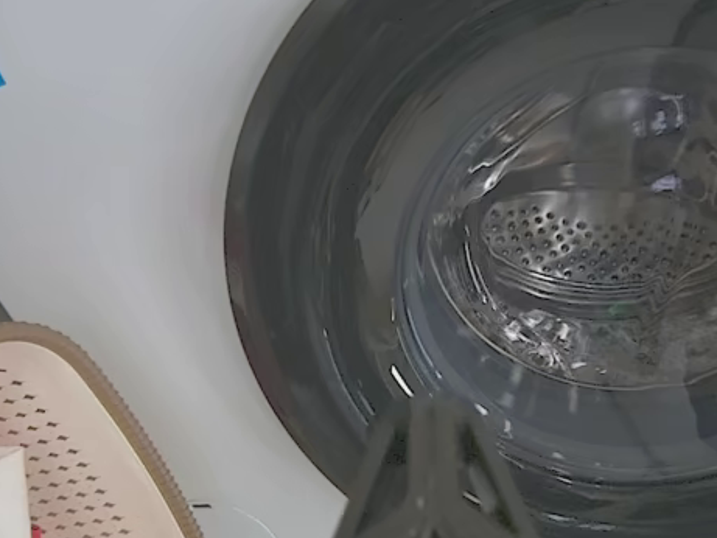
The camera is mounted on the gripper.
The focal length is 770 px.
Does the spot at pixel (601, 269) or the spot at pixel (215, 520) sit farther from the camera?
A. the spot at pixel (601, 269)
B. the spot at pixel (215, 520)
B
Distance from the spot at pixel (255, 173) to the spot at pixel (512, 409)?
A. 25cm
B. 13cm
A
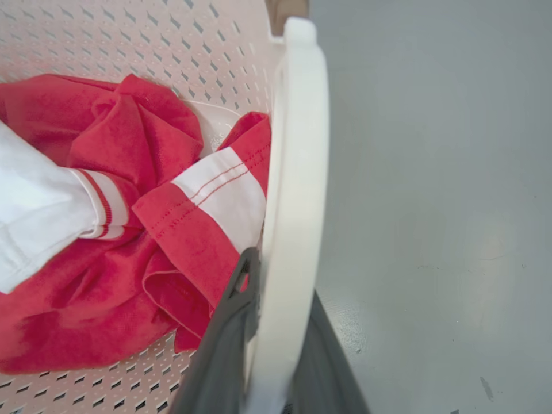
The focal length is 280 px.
Does the spot at pixel (157, 112) or the spot at pixel (141, 280) sit farther from the camera?
A. the spot at pixel (141, 280)
B. the spot at pixel (157, 112)
B
Distance from the spot at pixel (25, 300) to the spot at pixel (157, 112)?
A. 20cm
B. 7cm
C. 12cm
C
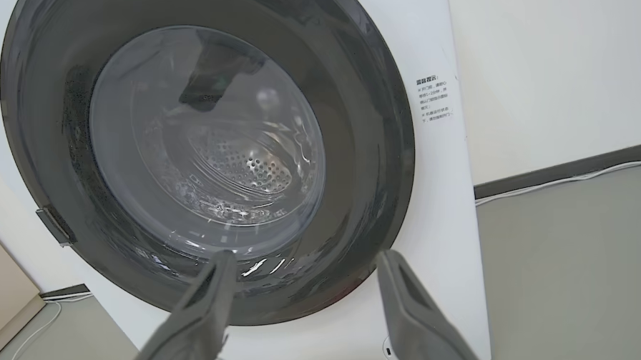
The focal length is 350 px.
Does the spot at pixel (502, 173) or the spot at pixel (1, 81) sit farther from the camera?
A. the spot at pixel (502, 173)
B. the spot at pixel (1, 81)
A
Distance from the spot at pixel (20, 106) to the spot at pixel (514, 129)?
A. 143cm
B. 92cm
B
